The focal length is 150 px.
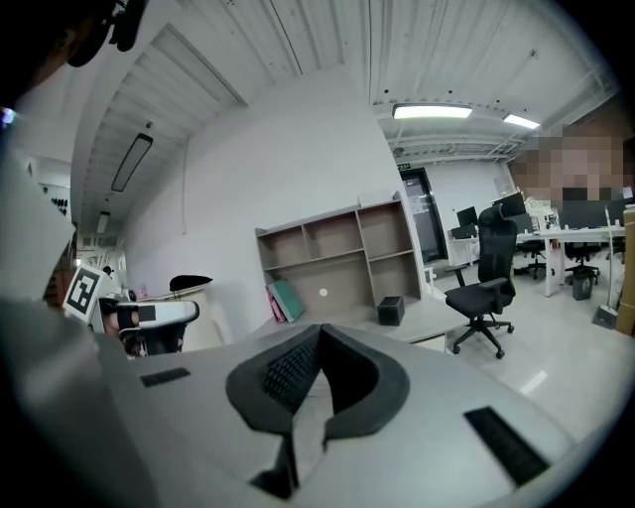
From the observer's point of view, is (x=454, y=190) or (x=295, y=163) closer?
(x=295, y=163)

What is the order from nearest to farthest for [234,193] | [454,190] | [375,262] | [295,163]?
[375,262] → [295,163] → [234,193] → [454,190]

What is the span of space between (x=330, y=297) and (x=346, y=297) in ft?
0.331

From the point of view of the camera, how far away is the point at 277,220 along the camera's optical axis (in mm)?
1006

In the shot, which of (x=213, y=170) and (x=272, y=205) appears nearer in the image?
(x=272, y=205)

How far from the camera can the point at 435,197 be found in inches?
121.10

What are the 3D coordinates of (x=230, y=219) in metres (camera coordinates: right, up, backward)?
(-0.735, 0.261, -1.091)

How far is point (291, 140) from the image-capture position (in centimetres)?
97.8

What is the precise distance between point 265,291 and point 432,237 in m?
3.830

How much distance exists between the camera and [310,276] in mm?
960

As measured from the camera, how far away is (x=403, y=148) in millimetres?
2191

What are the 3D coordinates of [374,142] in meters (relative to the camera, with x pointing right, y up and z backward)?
(0.363, 0.753, -0.864)

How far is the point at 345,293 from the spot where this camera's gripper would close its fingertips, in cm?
84.6

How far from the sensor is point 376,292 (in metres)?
0.874

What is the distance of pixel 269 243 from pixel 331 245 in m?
0.434

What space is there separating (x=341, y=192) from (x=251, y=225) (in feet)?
2.261

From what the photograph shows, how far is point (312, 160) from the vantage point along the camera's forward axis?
949 mm

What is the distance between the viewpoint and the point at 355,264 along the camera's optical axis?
0.895 metres

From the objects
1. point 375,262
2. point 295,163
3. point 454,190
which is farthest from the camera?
point 454,190

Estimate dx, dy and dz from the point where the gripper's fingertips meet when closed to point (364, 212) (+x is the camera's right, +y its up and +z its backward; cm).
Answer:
(26.0, 28.4, -74.3)

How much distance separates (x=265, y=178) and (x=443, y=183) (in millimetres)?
4190

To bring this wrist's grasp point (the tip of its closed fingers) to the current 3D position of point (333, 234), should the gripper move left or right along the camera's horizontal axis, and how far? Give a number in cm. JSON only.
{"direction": "right", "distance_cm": 8.3}

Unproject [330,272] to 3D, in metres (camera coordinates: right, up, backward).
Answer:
(0.058, -0.128, -0.930)

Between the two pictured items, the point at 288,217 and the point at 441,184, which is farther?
the point at 441,184

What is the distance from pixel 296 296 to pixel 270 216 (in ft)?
1.909

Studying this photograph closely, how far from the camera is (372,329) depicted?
22.48 inches

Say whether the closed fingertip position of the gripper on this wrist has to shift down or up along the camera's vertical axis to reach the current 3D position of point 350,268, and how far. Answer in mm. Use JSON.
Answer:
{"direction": "down", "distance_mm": 48}
